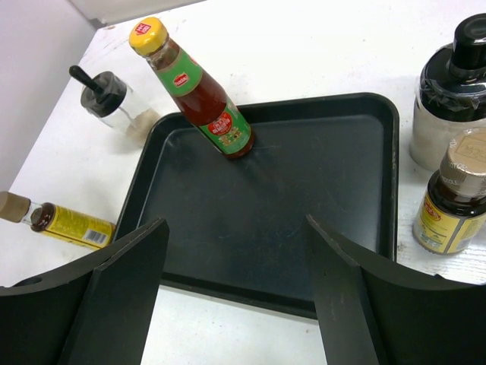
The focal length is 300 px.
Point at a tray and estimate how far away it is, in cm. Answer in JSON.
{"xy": [296, 198], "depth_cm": 33.8}
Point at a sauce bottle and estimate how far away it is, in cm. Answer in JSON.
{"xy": [201, 91], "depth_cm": 29.5}
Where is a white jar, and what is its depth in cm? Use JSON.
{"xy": [448, 106], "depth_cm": 20.8}
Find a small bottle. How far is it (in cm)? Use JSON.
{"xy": [64, 223], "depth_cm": 35.6}
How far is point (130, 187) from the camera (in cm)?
42.3
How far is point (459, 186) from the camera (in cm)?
16.0
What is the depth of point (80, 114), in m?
0.612
